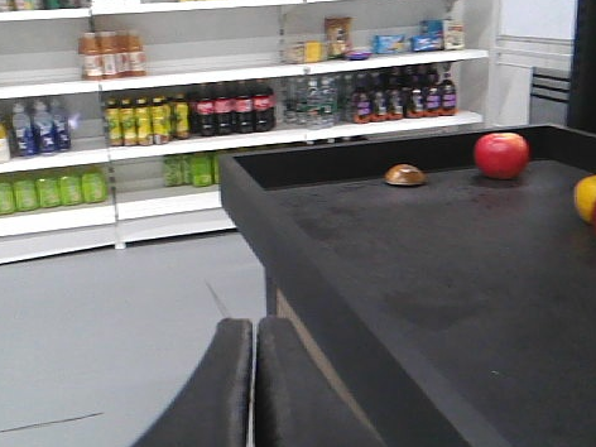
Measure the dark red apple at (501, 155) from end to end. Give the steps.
Physical span ≈ 8.5 cm
Opposite edges: (501, 133), (501, 178)
Span in the image = 178 - 133 = 45 px
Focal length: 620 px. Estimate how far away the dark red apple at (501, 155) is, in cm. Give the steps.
Distance from the camera = focal length * physical span / span in the image = 620 * 8.5 / 45 = 117.1 cm
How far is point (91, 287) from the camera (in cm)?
240.8
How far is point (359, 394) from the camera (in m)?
0.612
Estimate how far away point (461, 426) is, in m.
0.429
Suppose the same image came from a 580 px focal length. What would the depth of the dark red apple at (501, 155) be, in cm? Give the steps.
Distance from the camera = focal length * physical span / span in the image = 580 * 8.5 / 45 = 109.6 cm
